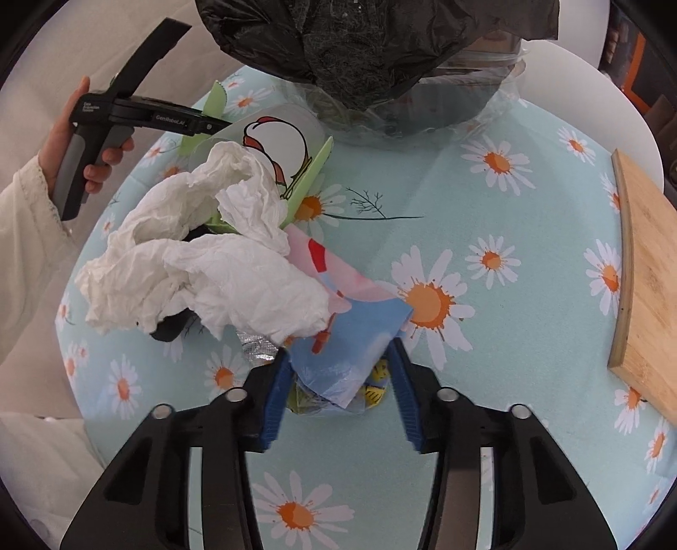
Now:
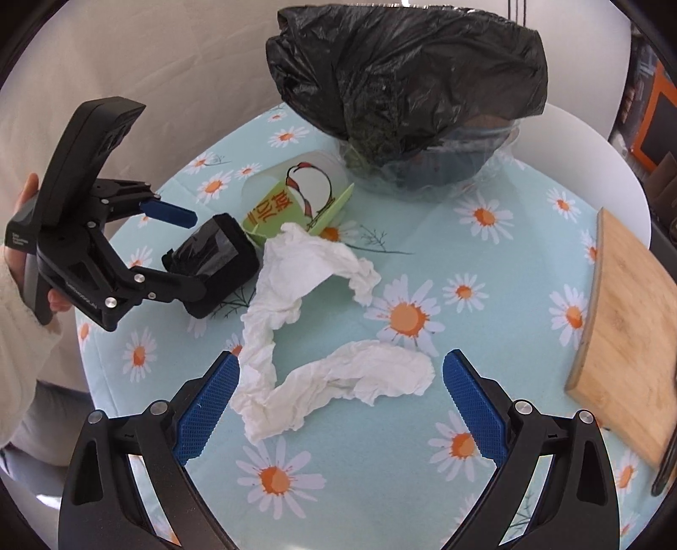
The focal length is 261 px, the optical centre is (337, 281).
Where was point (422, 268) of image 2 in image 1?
[435, 234]
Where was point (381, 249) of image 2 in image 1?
[378, 216]
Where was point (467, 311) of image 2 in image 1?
[499, 286]
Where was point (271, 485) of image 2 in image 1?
[293, 521]
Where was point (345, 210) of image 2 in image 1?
[325, 172]
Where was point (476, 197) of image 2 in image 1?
[483, 140]
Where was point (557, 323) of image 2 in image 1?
[595, 288]
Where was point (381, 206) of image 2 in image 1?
[369, 161]
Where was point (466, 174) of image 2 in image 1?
[470, 112]
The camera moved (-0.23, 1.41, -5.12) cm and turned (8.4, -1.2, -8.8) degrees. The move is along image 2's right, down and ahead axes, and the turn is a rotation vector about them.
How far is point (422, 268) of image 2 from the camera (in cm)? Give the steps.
Same point in image 1: (435, 234)
Lens distortion: too large to triangulate
Depth by eye: about 20.7 cm
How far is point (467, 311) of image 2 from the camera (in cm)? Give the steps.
Same point in image 1: (499, 286)
Lens distortion: too large to triangulate
Depth by eye: about 18.2 cm
